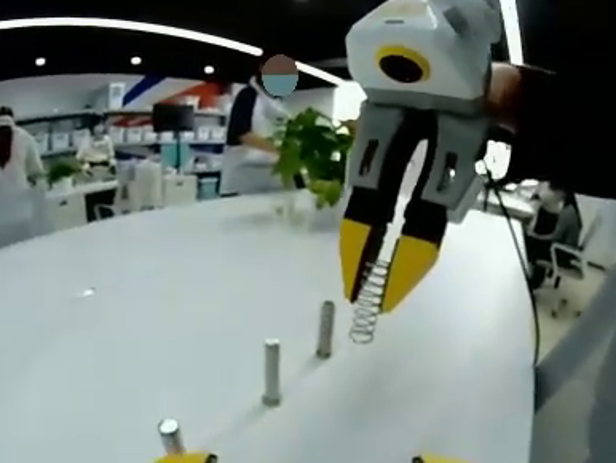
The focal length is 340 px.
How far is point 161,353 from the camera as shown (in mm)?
307

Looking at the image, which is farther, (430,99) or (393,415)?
(393,415)

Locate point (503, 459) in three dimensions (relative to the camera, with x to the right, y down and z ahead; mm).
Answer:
(151, 165, 181)

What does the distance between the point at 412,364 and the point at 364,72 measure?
273 mm

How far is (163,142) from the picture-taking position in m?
3.843

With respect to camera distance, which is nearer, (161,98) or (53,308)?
(53,308)

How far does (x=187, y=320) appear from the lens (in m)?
0.381

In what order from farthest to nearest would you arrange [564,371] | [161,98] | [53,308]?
[161,98]
[53,308]
[564,371]

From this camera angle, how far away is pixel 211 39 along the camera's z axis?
4176mm

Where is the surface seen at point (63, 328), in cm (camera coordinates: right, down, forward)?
(-31.1, 10.3, 33.1)

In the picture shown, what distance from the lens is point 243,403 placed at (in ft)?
0.808

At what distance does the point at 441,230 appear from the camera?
178 mm

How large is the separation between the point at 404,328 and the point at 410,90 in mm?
299

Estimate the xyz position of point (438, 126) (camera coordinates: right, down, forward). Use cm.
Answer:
(7.7, -6.7, 19.0)

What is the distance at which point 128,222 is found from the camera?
3.152 ft

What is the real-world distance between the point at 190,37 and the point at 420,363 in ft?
16.873

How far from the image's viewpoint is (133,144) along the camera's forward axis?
404.9 centimetres

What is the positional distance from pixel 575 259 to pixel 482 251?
292.9 cm

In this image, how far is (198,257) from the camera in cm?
62.8

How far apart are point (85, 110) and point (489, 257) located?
191.37 inches

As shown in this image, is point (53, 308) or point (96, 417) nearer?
point (96, 417)

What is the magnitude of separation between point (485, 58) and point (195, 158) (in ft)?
15.074

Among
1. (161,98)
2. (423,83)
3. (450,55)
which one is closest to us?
(450,55)
